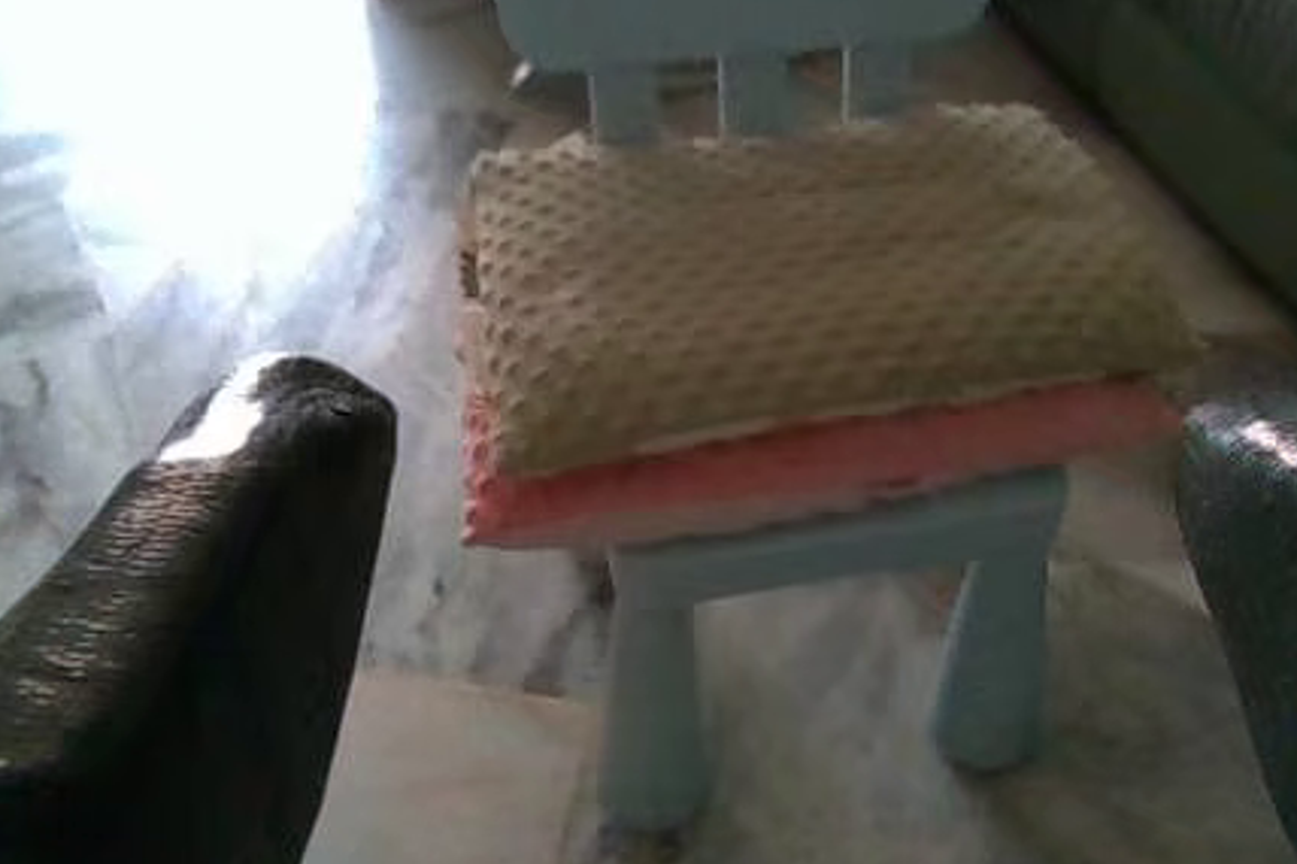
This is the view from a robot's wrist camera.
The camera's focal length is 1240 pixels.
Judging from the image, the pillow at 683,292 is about 0.413 m long.
